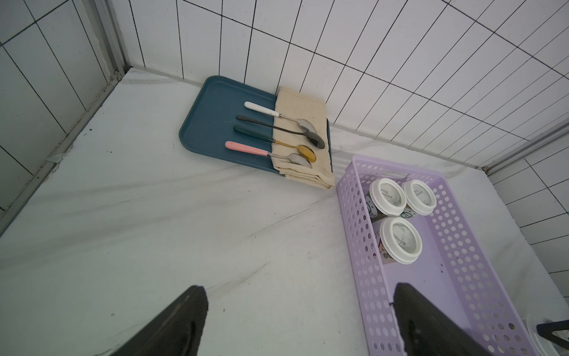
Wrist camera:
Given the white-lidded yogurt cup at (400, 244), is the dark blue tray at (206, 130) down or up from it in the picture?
up
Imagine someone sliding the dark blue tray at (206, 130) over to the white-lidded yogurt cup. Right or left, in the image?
right
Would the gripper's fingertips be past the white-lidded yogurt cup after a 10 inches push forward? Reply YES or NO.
YES
